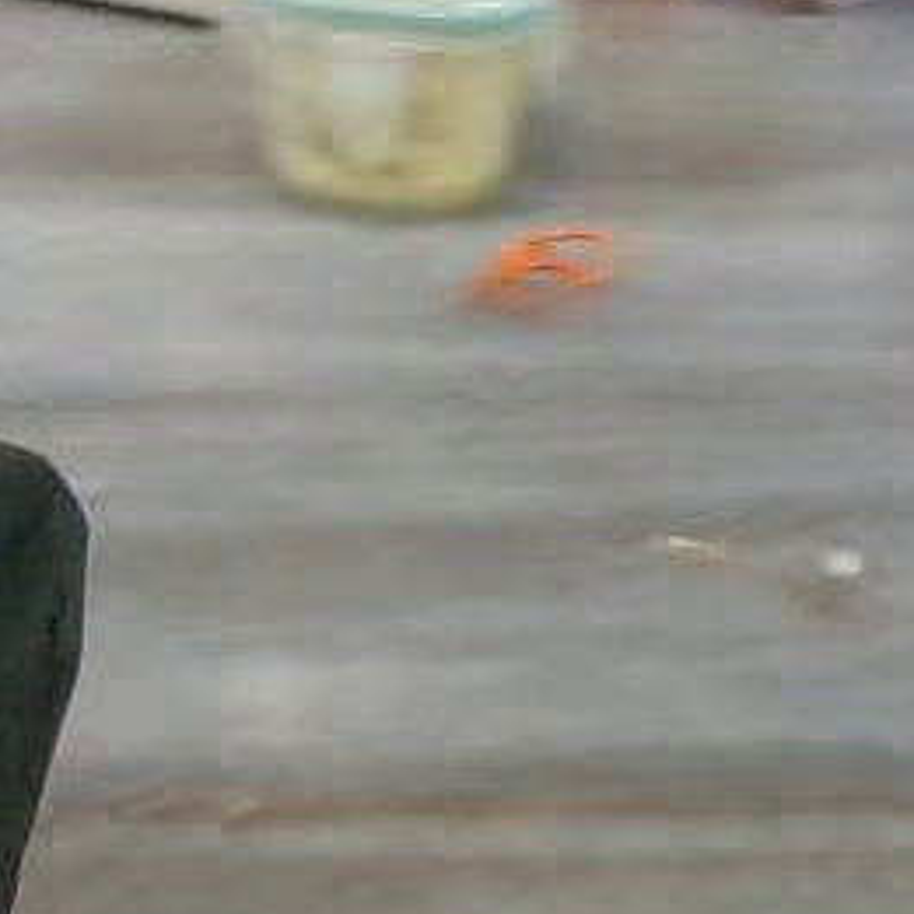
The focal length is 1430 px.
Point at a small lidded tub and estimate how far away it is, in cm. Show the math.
Position in the image: (400, 43)
Endpoints: (239, 52), (558, 52)
Span in the image = 558 - 239 = 319 px
Real span ≈ 6.5 cm
Depth = focal length × real span / span in the image = 1430 × 6.5 / 319 = 29.1 cm
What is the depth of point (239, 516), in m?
0.21
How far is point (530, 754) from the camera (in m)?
0.17
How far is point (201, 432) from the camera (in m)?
0.23
